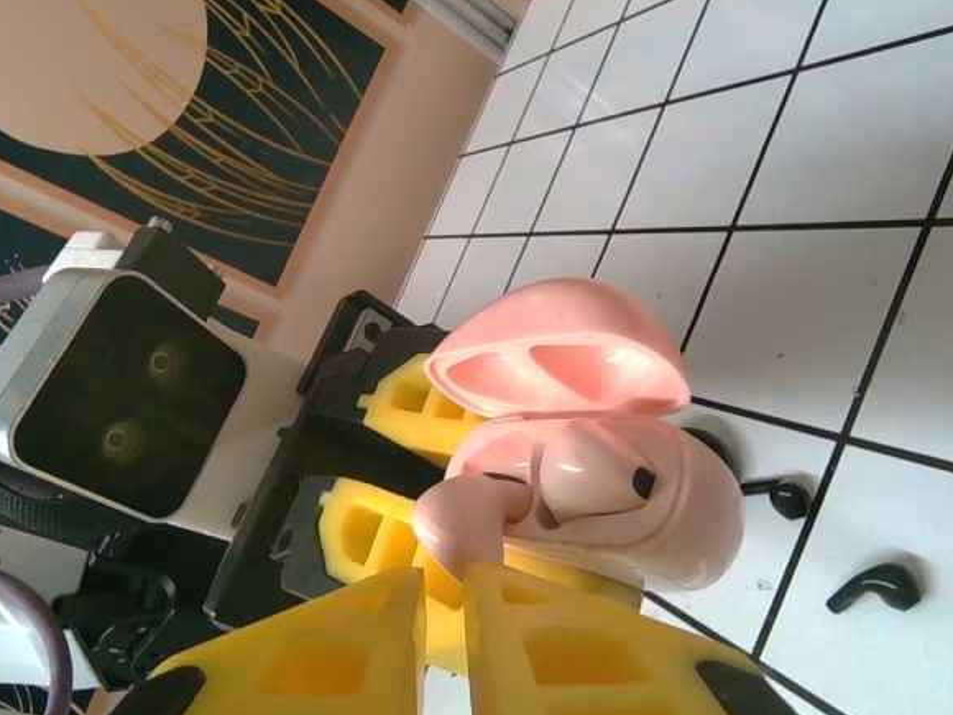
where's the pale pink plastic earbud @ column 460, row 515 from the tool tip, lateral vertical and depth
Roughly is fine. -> right by 0 cm / up by 1 cm / forward by 1 cm
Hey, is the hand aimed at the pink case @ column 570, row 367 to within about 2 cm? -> nope
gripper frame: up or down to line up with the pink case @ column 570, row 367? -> up
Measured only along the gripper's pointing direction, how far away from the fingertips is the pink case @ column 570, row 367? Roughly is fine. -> 2 cm
